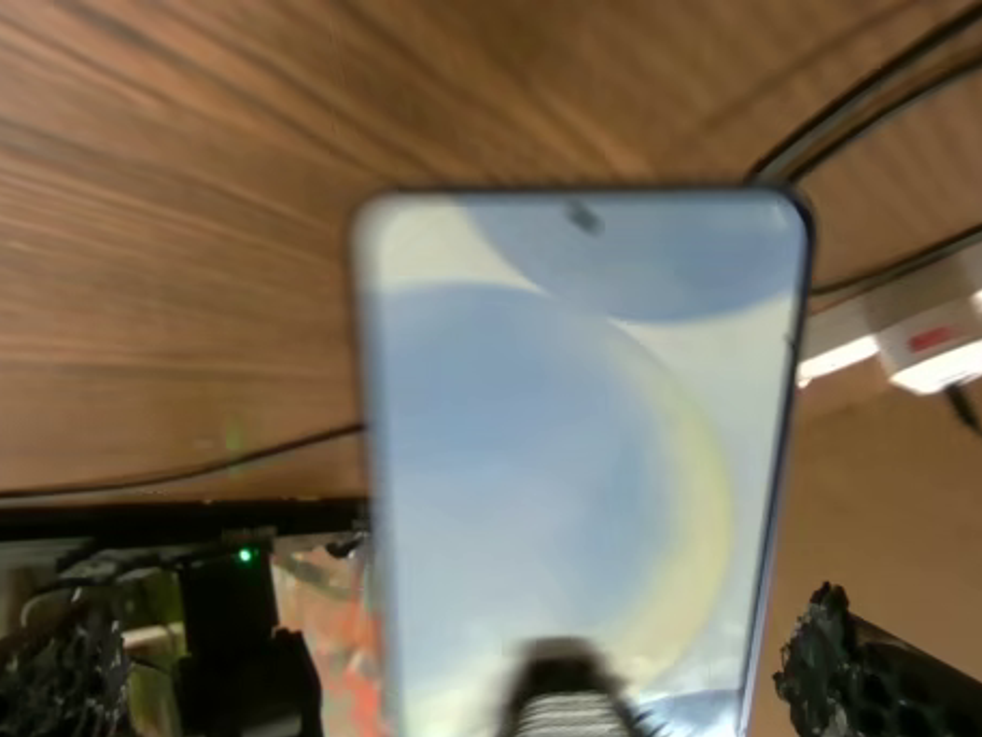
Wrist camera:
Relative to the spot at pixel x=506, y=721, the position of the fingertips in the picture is higher.
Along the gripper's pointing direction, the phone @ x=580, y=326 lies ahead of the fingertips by 3.7 cm.
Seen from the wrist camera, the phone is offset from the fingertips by 1.9 cm to the right.
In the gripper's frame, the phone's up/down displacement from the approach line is 3.1 cm up.
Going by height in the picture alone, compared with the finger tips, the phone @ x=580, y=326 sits higher.
